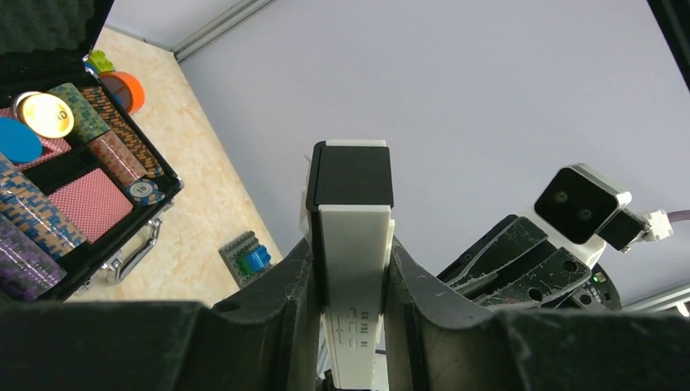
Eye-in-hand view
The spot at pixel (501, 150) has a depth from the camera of 78.9cm.
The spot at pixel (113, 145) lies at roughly 44.7cm from the camera.
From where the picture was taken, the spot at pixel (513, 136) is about 78.1cm away.
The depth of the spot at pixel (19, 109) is 37.1cm.
